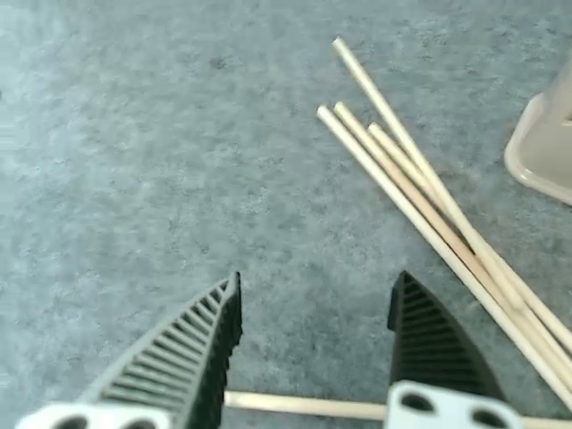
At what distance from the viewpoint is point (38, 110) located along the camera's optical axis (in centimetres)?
25.0

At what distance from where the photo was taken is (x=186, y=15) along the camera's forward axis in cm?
28.1

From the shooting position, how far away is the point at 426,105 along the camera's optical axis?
0.240 metres

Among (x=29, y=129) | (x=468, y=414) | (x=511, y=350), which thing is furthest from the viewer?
(x=29, y=129)

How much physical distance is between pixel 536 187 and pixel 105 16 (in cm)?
29.6

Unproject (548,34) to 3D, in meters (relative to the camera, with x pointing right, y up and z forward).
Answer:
(0.172, 0.120, 0.264)

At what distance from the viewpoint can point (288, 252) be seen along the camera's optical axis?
0.204 metres

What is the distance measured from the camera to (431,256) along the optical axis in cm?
20.3

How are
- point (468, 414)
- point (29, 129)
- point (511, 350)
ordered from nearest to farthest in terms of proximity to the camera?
point (468, 414), point (511, 350), point (29, 129)

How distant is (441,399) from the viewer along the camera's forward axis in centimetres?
7.3

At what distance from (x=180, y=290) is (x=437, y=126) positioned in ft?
0.552

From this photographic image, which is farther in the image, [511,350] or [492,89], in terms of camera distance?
[492,89]

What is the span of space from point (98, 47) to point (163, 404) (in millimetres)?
265

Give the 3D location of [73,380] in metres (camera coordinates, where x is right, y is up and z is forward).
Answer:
(-0.097, -0.075, 0.185)

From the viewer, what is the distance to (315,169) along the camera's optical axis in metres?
0.224

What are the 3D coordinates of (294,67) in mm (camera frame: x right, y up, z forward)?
(5, 95, 257)

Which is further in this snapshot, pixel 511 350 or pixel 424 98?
pixel 424 98

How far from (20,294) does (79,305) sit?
0.034 metres

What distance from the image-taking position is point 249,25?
0.275 meters

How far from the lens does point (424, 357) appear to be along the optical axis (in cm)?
8.9

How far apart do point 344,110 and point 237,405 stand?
16.9cm
